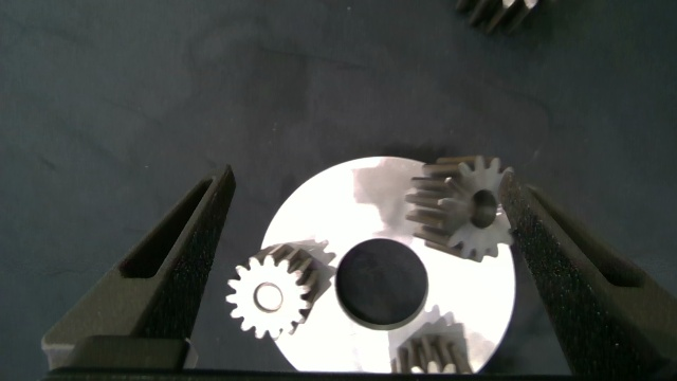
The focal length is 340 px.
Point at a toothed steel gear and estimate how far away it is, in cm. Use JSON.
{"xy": [273, 287], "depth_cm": 16.6}
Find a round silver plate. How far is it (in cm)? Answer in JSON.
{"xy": [346, 207], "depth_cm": 18.8}
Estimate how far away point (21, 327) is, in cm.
22.0
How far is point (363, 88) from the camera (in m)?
0.188
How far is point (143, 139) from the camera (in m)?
0.203
